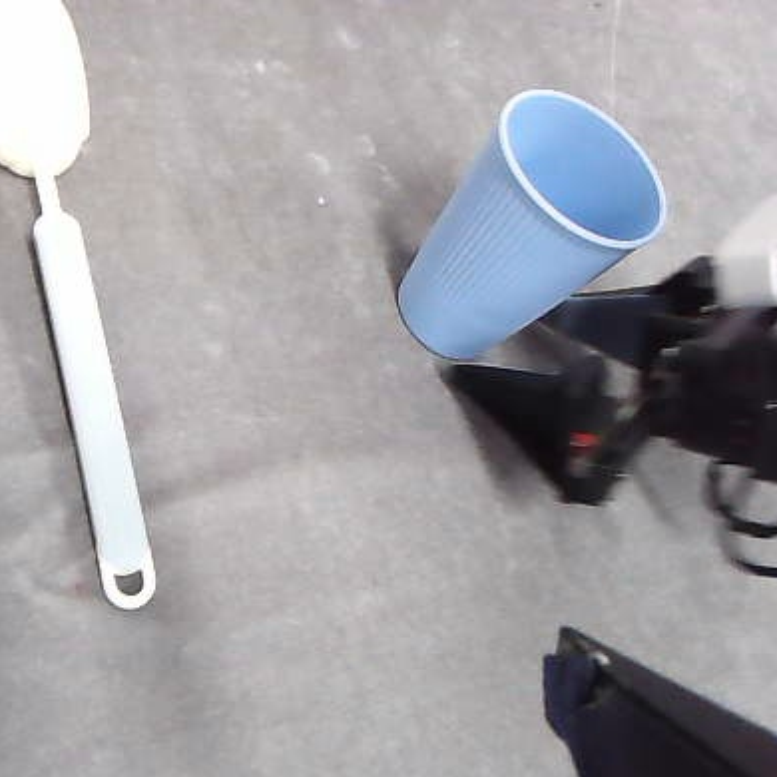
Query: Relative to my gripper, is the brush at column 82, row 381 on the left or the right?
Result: From what I can see, left.
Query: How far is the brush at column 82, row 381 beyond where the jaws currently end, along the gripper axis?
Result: Around 227 mm to go.
